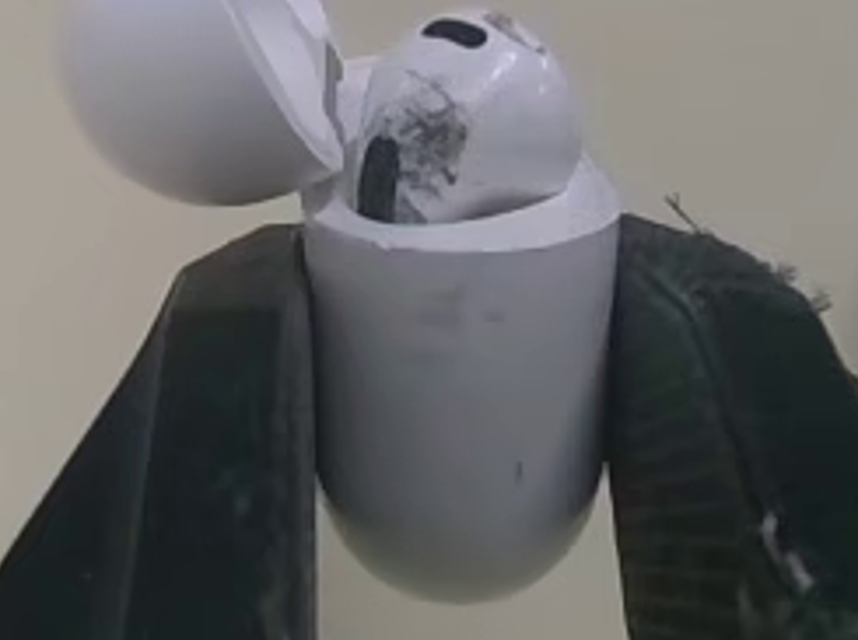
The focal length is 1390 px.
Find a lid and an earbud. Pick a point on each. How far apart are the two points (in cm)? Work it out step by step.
Lid: pixel (197, 57), depth ≈ 8.0 cm
Earbud: pixel (471, 134), depth ≈ 7.8 cm
Offset across the image ≈ 1.6 cm
Depth offset = 8.0 - 7.8 = 0.2 cm
Total distance = √(offset across the image² + depth offset²) = √(1.6² + 0.2²) = 1.6 cm
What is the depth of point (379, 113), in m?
0.081
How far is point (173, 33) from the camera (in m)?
0.081
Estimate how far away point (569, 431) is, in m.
0.084
